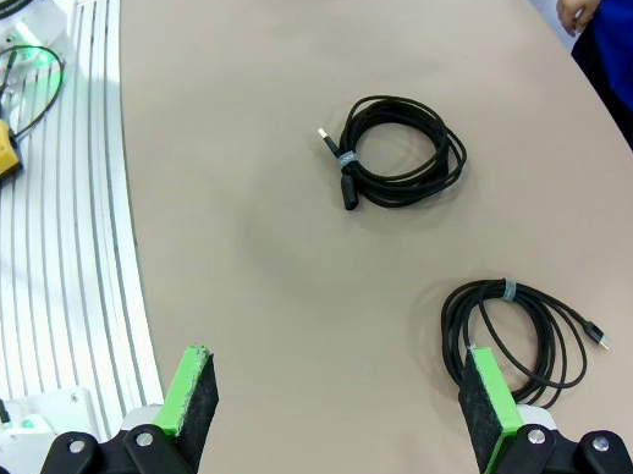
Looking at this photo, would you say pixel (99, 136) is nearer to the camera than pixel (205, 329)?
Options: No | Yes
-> No
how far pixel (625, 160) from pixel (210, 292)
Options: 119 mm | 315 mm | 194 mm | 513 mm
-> 513 mm
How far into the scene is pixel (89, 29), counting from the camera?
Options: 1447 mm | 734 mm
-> 734 mm
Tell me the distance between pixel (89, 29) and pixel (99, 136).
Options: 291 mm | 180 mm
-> 291 mm
